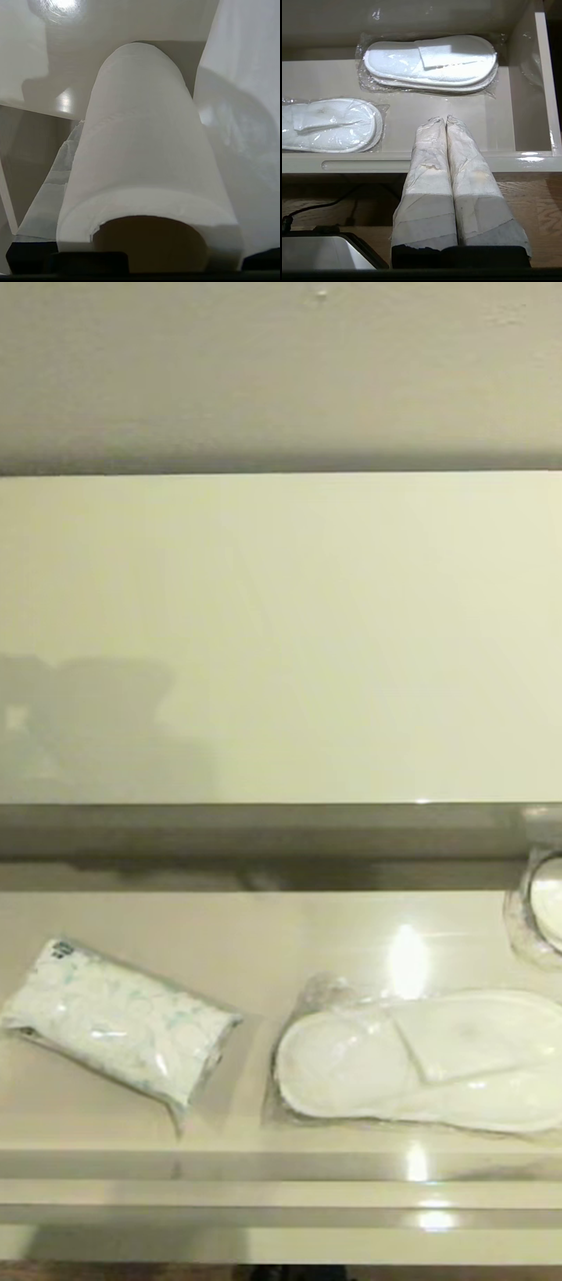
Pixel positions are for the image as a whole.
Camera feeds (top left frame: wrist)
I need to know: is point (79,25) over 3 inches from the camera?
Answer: Yes
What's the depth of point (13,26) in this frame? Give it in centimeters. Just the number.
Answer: 15.6
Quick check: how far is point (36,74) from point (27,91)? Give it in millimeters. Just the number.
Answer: 18
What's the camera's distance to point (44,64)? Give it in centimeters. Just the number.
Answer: 16.8
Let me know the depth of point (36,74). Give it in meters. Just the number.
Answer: 0.174
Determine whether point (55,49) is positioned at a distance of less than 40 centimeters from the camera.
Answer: Yes
